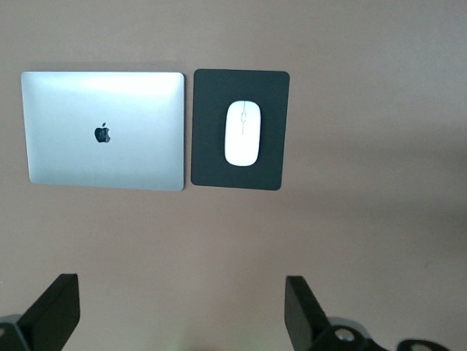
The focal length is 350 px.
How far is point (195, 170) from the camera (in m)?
0.644
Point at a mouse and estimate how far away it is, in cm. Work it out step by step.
Position in the image: (243, 113)
Endpoints: (240, 166), (244, 101)
Size in pixels = sqrt((244 - 240)^2 + (166 - 101)^2) = 65 px
True size: about 11.3 cm
Depth = focal length * true size / size in pixels = 350 * 11.3 / 65 = 60.8 cm
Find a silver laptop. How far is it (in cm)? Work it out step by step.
Position in the image: (103, 129)
Endpoints: (101, 186), (103, 72)
Size in pixels = sqrt((103 - 101)^2 + (186 - 72)^2) = 114 px
True size: about 21.0 cm
Depth = focal length * true size / size in pixels = 350 * 21.0 / 114 = 64.5 cm
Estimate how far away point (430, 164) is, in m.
0.594
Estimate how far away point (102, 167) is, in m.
0.657
